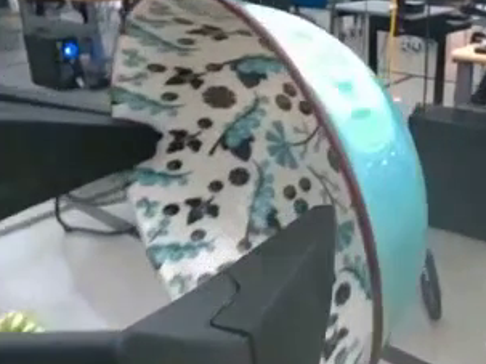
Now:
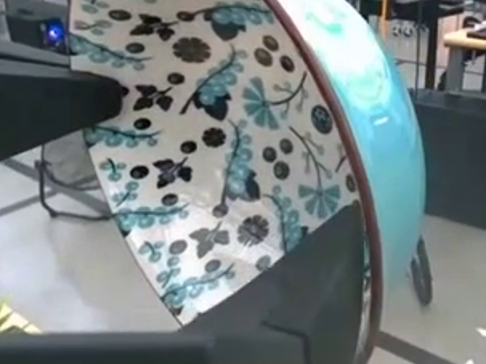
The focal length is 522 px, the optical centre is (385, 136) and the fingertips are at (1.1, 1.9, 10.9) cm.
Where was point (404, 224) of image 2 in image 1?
[408, 247]
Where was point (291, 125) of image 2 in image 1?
[309, 165]
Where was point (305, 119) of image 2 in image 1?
[322, 159]
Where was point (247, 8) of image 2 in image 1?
[268, 59]
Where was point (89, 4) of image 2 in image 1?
[129, 58]
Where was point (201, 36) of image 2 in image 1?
[227, 84]
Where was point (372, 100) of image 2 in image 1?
[377, 144]
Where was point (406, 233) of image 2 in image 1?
[410, 255]
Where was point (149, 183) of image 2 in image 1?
[180, 220]
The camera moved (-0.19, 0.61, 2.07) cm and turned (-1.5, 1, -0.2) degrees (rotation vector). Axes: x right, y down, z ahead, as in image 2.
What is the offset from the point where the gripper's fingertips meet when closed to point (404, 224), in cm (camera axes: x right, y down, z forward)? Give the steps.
Same point in image 1: (408, 247)
Lens distortion: small
With the camera's turn undone = (408, 247) rotated by (1.5, -1, 0.2) degrees = (398, 233)
Disparity in y = 233 − 224 = 9 px, too small to triangulate
Depth by eye ≈ 11.1 cm
Right of the camera = (x − centre x) × depth ÷ focal length = (404 − 385) × 11.1 ÷ 522 = 0.4 cm
Down from the camera = (y − centre y) × depth ÷ focal length = (224 − 136) × 11.1 ÷ 522 = 1.9 cm
Offset = (right, down, depth) − fingertips = (0.4, 1.9, 11.1) − (1.1, 1.9, 10.9) = (-0.7, 0.0, 0.2) cm
Is that point where the fingertips would close? yes
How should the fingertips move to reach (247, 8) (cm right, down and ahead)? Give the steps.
Same point in image 1: (268, 59)
Lens distortion: small
With the camera's turn undone = (268, 59) rotated by (1.5, -1, 0.2) degrees = (258, 44)
Disparity in y = 44 − 8 = 36 px
Pixels from centre = 44 − 136 = -92 px
Depth = (focal length × move down − pixels from centre × move ahead) ÷ disparity = (522 × 0.61 − (-92) × 2.07) ÷ 36 = (318.42 − (-190.44)) ÷ 36 = 508.86 ÷ 36 = 14.1 cm
Right of the camera = (x − centre x) × depth ÷ focal length = (247 − 385) × 14.1 ÷ 522 = -3.7 cm
Down from the camera = (y − centre y) × depth ÷ focal length = (8 − 136) × 14.1 ÷ 522 = -3.5 cm
Offset = (right, down, depth) − fingertips = (-3.7, -3.5, 14.1) − (1.1, 1.9, 10.9) = (-4.8, -5.4, 3.2) cm
Is that point where the fingertips would close? no
